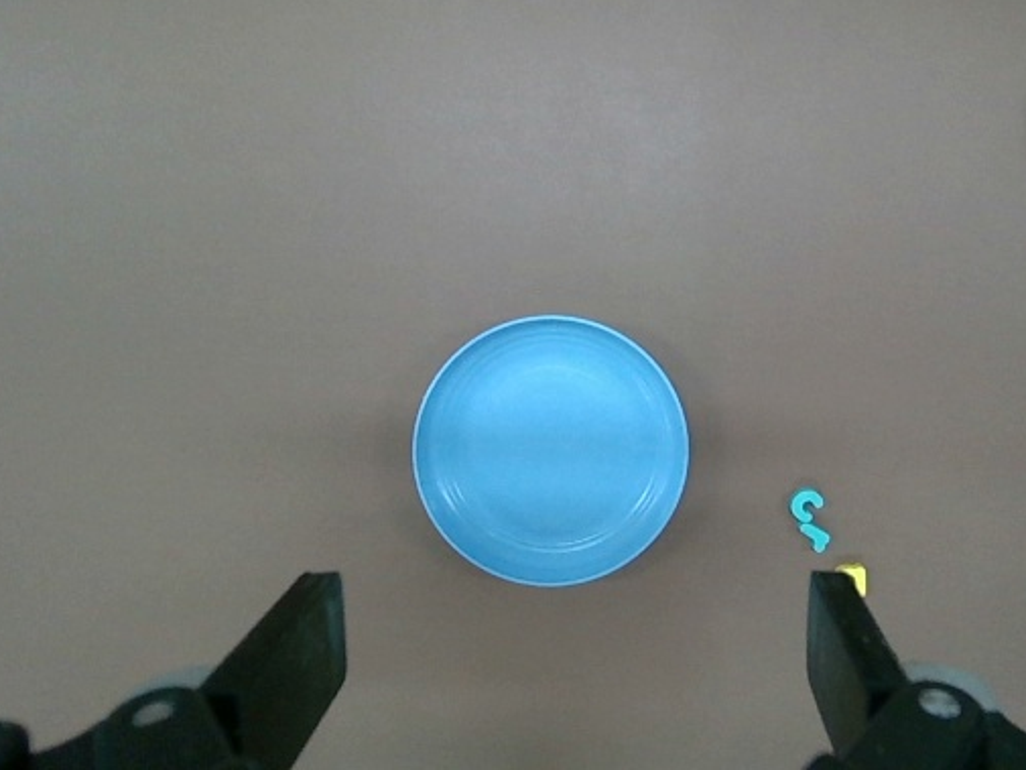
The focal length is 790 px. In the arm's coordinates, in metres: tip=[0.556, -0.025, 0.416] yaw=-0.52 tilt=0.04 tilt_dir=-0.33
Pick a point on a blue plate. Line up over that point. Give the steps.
Blue plate: pixel (551, 435)
Spot straight below the gripper: (593, 331)
Gap right in the picture ~ -0.033 m
Gap up in the picture ~ -0.079 m
Picture right, in the arm's axes = (cos(yaw), sin(yaw)) = (cos(-0.52), sin(-0.52)) = (0.868, -0.497)
Picture up, in the arm's axes = (-sin(yaw), cos(yaw)) = (0.497, 0.868)
Move = gap right * picture right + gap up * picture up = -0.033 * (0.868, -0.497) + (-0.079) * (0.497, 0.868) = (-0.068, -0.052) m
New position = tip + move = (0.556, -0.025) + (-0.068, -0.052) = (0.488, -0.077) m
Length of the move = sqrt((-0.068)**2 + (-0.052)**2) = 0.086 m
Lined up before moving (within 0.02 m)? 0.086 >= 0.02, so no
